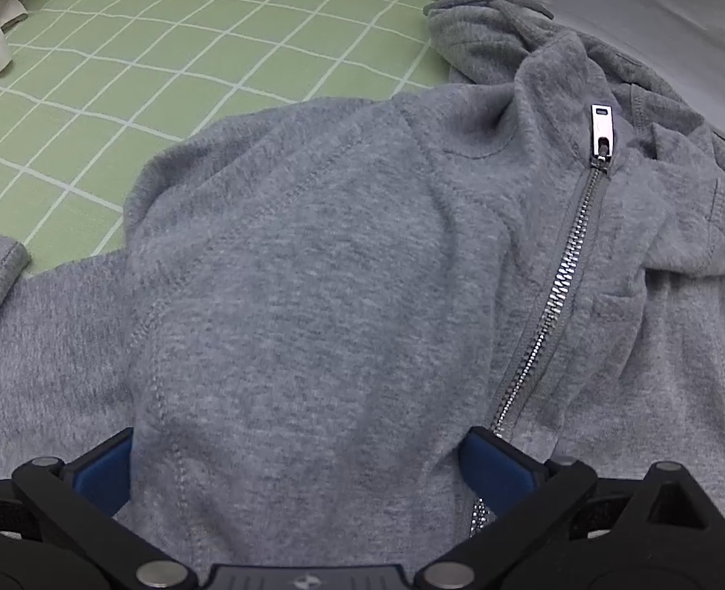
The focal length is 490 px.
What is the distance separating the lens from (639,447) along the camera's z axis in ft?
0.487

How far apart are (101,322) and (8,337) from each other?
45 millimetres

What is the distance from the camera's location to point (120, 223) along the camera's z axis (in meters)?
0.188

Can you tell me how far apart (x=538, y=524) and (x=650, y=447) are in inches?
4.25

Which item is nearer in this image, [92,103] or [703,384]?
[703,384]

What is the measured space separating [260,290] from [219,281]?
1.3 cm

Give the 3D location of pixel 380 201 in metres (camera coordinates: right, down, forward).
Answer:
(0.006, -0.027, 0.141)

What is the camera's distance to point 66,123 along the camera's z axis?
0.712 feet

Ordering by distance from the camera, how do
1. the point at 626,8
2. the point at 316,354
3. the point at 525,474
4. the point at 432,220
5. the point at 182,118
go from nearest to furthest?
the point at 525,474, the point at 316,354, the point at 432,220, the point at 182,118, the point at 626,8

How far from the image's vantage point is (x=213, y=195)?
160 mm

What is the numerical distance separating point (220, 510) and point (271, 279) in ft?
0.200

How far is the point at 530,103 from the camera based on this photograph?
16.1 centimetres

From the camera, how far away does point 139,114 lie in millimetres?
221

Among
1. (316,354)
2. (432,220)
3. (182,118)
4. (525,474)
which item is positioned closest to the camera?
(525,474)

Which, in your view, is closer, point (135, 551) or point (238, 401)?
point (135, 551)

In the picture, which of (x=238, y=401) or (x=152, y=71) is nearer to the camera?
(x=238, y=401)

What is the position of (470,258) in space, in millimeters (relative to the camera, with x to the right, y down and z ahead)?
(31, -10, 137)

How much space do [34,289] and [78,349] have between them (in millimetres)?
40

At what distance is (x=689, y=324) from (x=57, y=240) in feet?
0.875

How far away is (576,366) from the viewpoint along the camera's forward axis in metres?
0.152

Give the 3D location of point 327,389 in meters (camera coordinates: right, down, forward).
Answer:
(-0.008, 0.024, 0.120)

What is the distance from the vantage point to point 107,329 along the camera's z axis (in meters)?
0.162

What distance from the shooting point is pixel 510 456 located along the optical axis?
11.0 cm
